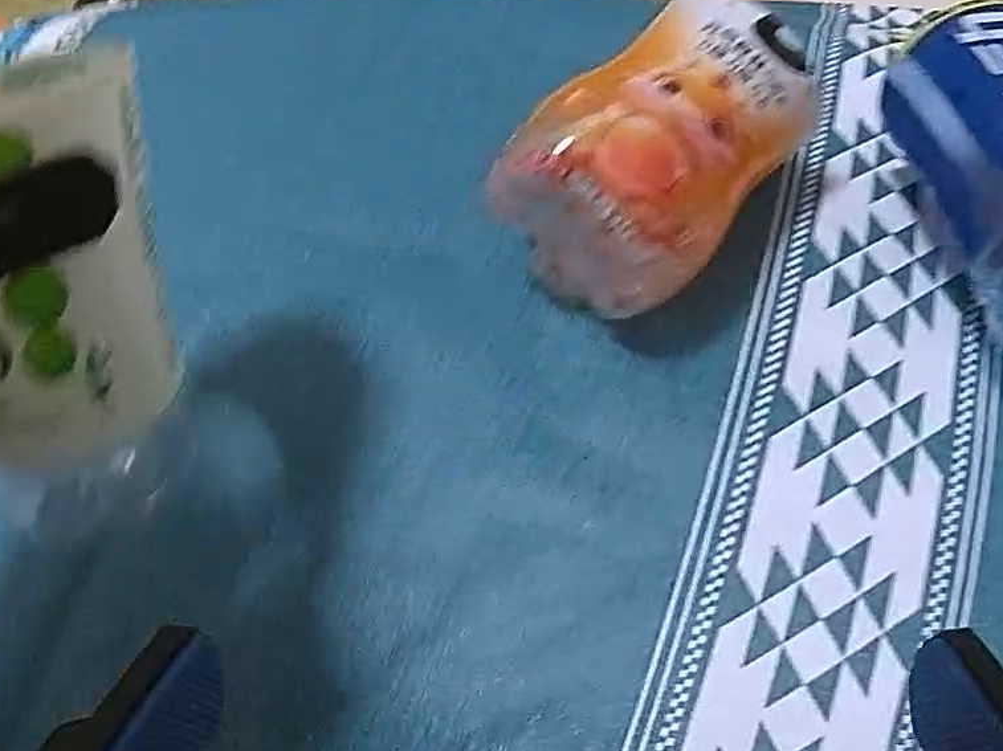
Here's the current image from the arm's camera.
(1) Compared with the spot now at the image centre, does the orange cup slip out of the picture earlier or later when the camera turns right?
Solution: later
(2) From the middle of the image, which direction, right or left, should a sideways sweep go so that it meets the orange cup on its way to the border?
Solution: right
